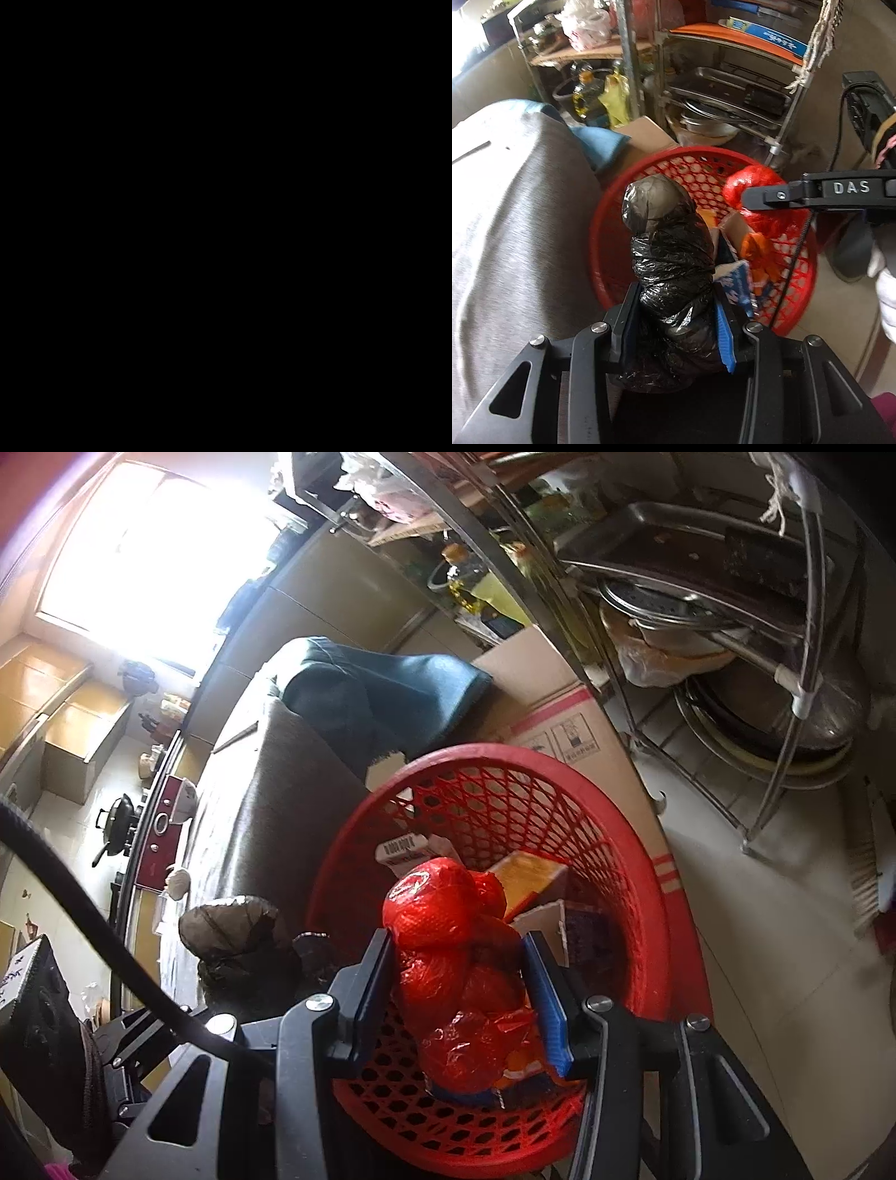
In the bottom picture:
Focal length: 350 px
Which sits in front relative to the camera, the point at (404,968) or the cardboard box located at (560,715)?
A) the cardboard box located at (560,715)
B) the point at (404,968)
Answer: B
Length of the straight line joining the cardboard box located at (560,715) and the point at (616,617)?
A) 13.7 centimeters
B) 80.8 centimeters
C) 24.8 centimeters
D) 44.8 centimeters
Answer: C
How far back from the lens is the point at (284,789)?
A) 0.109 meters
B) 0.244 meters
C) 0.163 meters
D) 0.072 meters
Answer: B
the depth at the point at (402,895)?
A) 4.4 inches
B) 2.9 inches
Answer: A
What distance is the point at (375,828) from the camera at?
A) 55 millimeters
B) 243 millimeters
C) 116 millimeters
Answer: B
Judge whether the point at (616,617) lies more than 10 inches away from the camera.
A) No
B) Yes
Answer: B
